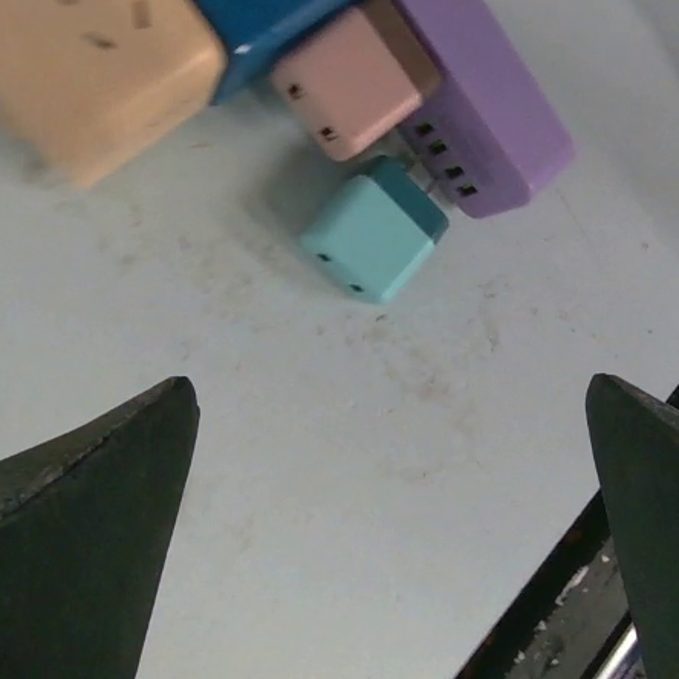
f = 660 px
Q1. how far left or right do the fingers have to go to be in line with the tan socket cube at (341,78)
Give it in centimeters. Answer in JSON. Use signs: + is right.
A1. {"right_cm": -1.7}

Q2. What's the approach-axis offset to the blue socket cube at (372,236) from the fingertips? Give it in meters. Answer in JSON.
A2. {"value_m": 0.099}

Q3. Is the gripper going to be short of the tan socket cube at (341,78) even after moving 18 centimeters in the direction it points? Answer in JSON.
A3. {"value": false}

